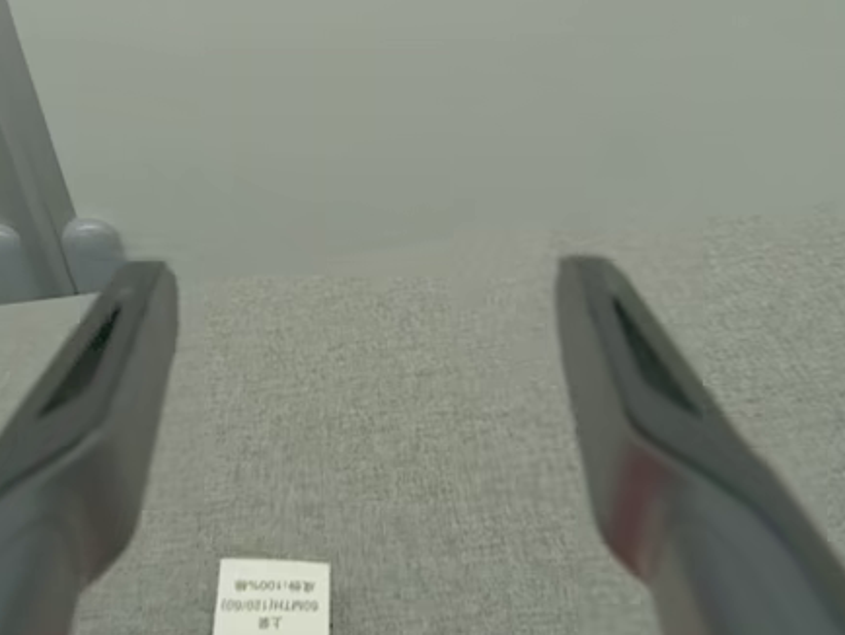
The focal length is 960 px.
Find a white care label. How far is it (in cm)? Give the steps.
Pixel: (273, 591)
Opposite edges: (212, 631), (327, 633)
Size in the image = sqrt((327 - 212)^2 + (633 - 631)^2) = 115 px
Actual size ≈ 2.6 cm
Depth = focal length * actual size / size in the image = 960 * 2.6 / 115 = 21.7 cm
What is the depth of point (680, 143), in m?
0.667
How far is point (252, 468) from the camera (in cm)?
28.2
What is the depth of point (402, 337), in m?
0.331
